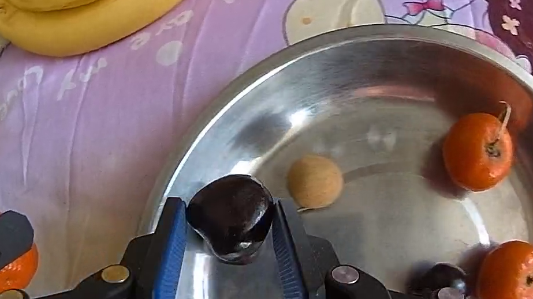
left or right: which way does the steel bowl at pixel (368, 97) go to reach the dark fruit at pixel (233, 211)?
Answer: Left.
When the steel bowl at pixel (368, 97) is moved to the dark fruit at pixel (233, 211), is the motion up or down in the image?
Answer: Down.
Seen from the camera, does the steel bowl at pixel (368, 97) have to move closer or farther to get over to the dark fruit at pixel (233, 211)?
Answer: Closer.
